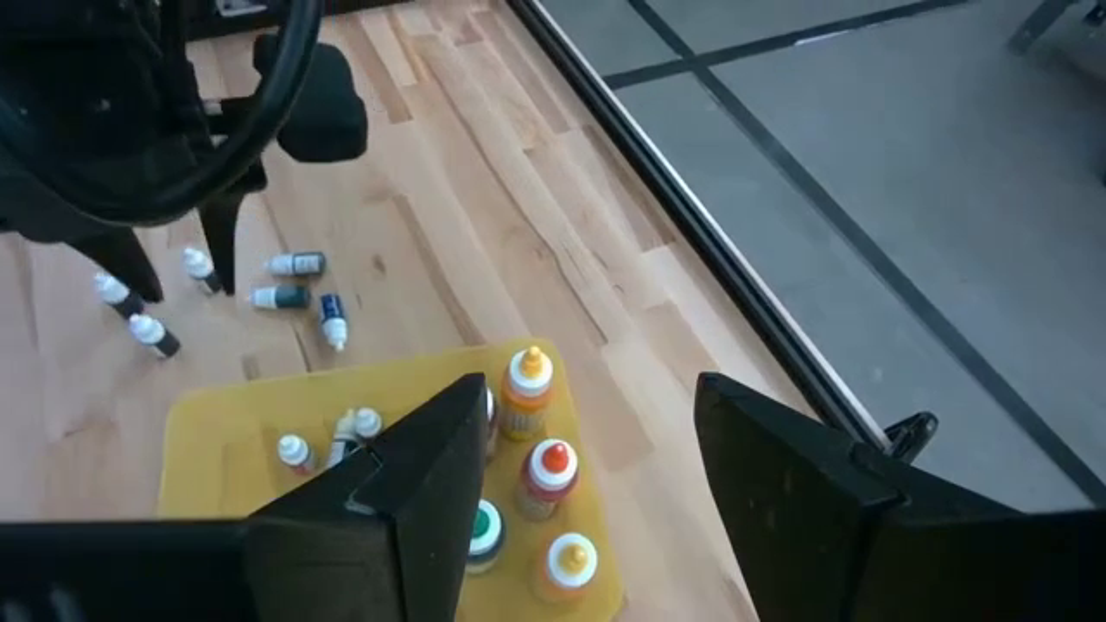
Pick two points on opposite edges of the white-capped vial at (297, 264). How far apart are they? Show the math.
Real size ~ 4.9 cm
Endpoints: (266, 264), (325, 264)
Size in the image = 325 - 266 = 59 px
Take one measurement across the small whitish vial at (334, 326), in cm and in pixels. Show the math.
Real size ~ 4.4 cm
Endpoints: (334, 294), (334, 348)
Size in the image = 348 - 294 = 54 px
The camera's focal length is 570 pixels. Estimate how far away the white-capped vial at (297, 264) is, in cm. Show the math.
Distance = focal length * real size / size in the image = 570 * 4.9 / 59 = 47.3 cm
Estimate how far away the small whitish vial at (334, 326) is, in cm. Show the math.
Distance = focal length * real size / size in the image = 570 * 4.4 / 54 = 46.4 cm
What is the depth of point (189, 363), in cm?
43.3
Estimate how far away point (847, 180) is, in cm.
186.9
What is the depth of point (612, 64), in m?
2.044
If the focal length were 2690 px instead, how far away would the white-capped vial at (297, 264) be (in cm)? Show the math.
Distance = focal length * real size / size in the image = 2690 * 4.9 / 59 = 223.4 cm
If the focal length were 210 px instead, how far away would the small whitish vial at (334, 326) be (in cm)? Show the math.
Distance = focal length * real size / size in the image = 210 * 4.4 / 54 = 17.1 cm
